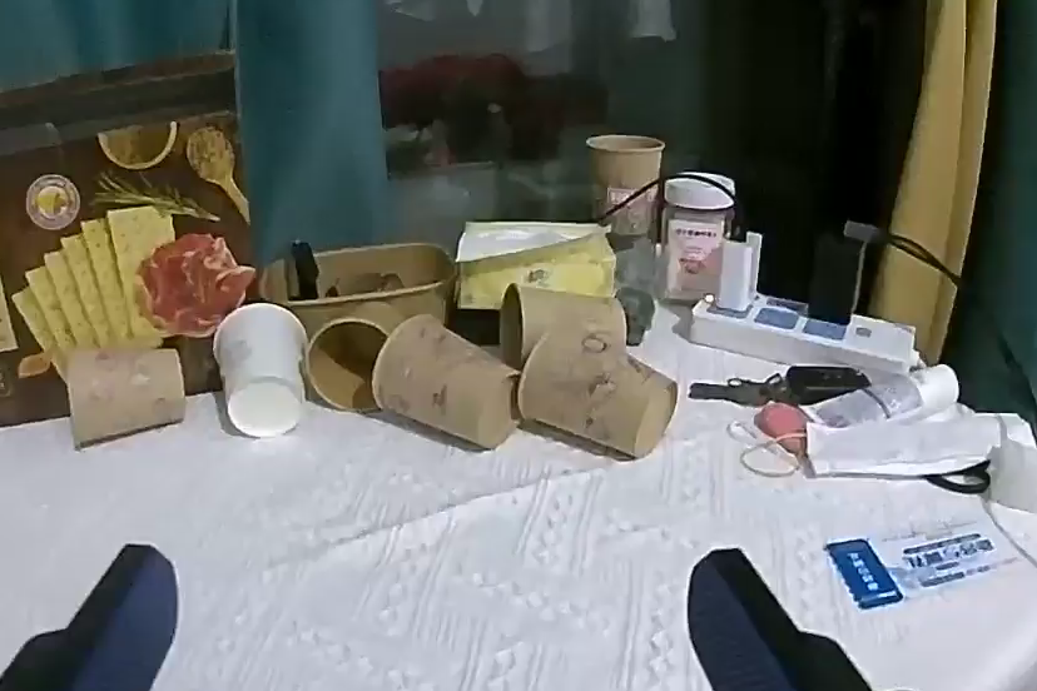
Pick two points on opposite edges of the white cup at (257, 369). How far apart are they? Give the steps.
True size ≈ 5.9 cm
Endpoints: (221, 369), (301, 369)
Size in the image = 301 − 221 = 80 px
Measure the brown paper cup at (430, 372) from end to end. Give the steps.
True size ≈ 9.7 cm
Endpoints: (381, 350), (514, 410)
Size in the image = √((514 − 381)² + (410 − 350)²) = 146 px
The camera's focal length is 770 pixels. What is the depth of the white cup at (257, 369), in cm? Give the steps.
Depth = focal length × true size / size in the image = 770 × 5.9 / 80 = 56.8 cm
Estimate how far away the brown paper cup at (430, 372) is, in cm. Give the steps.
Depth = focal length × true size / size in the image = 770 × 9.7 / 146 = 51.2 cm
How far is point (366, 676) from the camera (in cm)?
34.1
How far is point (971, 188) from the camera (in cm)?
84.5
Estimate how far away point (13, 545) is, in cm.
43.0
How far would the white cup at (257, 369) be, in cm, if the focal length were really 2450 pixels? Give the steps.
Depth = focal length × true size / size in the image = 2450 × 5.9 / 80 = 180.7 cm
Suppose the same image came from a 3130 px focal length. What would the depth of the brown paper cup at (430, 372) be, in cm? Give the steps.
Depth = focal length × true size / size in the image = 3130 × 9.7 / 146 = 208.0 cm
